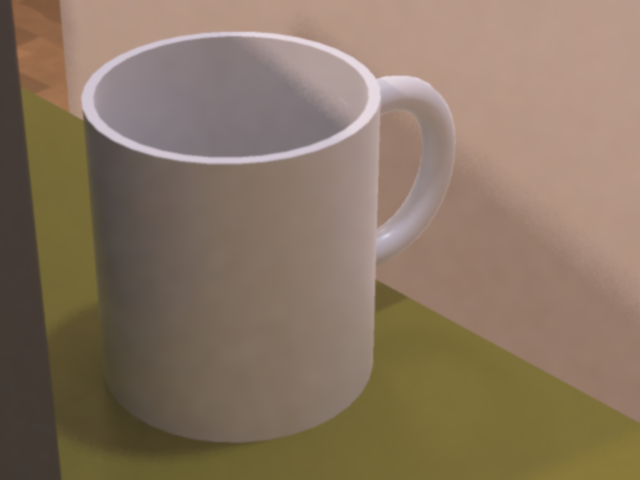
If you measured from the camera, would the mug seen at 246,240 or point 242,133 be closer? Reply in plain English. Looks like the mug seen at 246,240.
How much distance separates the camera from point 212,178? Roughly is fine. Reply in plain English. It's about 37 cm away.
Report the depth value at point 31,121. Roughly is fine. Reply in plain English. 57 cm, roughly.
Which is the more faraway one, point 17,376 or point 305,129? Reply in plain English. The farther one is point 305,129.
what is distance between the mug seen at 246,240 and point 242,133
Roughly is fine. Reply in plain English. It's about 7 cm.
